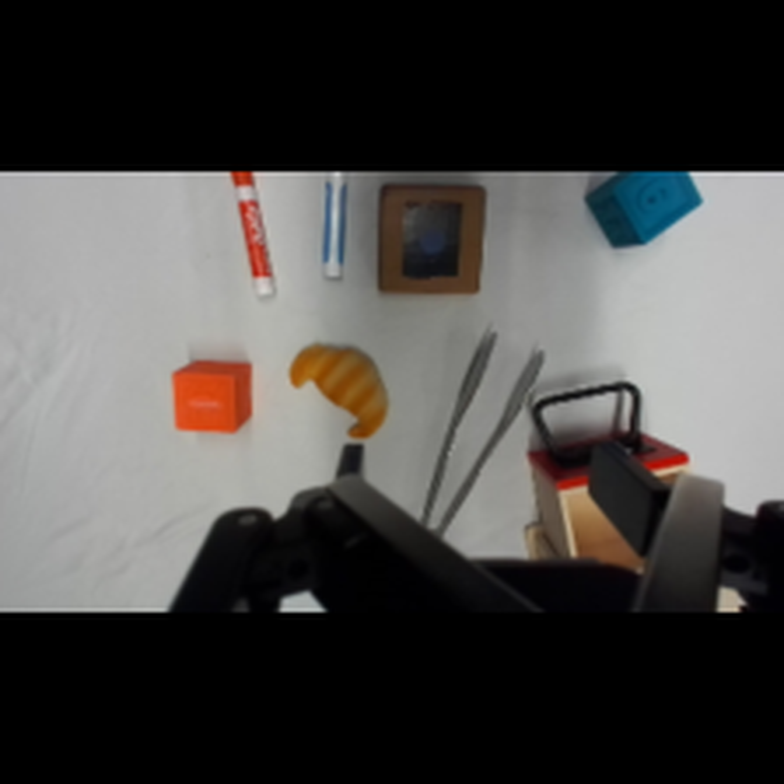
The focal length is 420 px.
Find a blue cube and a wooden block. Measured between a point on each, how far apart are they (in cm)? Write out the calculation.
Blue cube: at (631, 208), depth ≈ 35.1 cm
Wooden block: at (432, 236), depth ≈ 36.6 cm
Offset in the image plane ≈ 16.5 cm
Depth offset = 36.6 - 35.1 = 1.5 cm
Distance = sqrt(offset in the image plane^2 + depth offset^2) = sqrt(16.5^2 + 1.5^2) = 16.6 cm
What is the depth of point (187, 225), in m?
0.394
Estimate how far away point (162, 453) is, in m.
0.454
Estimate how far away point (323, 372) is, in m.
0.416
